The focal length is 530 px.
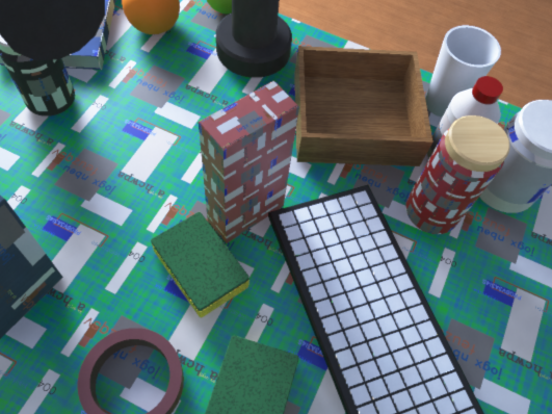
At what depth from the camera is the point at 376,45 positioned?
175.5 centimetres

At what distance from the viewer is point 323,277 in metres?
0.581

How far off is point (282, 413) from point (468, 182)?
0.956 feet

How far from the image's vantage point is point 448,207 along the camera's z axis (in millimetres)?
577

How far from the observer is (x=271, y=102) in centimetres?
48.4

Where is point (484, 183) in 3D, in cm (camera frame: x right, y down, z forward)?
(21.2, -2.4, 53.9)

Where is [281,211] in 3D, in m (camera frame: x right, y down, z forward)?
(0.006, 0.006, 0.622)

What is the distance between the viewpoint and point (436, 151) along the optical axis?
553 millimetres

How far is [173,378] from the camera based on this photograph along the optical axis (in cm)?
50.9

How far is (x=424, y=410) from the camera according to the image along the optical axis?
1.695 ft

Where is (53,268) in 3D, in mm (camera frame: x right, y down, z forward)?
(-233, 65, 551)

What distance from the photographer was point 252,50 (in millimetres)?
720

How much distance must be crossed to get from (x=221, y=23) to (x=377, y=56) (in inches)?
8.63

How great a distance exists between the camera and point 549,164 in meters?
0.566
